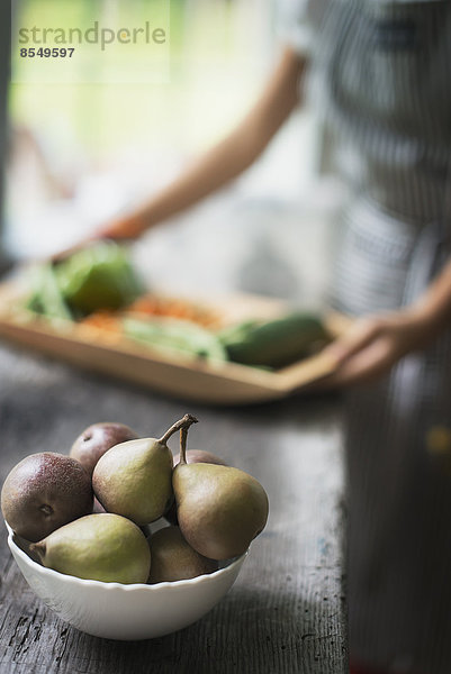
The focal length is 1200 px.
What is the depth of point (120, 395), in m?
1.216
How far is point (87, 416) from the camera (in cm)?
116.2
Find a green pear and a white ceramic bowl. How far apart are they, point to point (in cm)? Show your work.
Green pear: pixel (217, 507), depth: about 82.0 cm
White ceramic bowl: pixel (124, 599), depth: about 81.5 cm
Offset across the image: about 8.9 cm
Depth offset = 82.0 - 81.5 = 0.5 cm
Total distance = sqrt(offset across the image^2 + depth offset^2) = sqrt(8.9^2 + 0.5^2) = 8.9 cm
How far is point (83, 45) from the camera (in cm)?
85.6
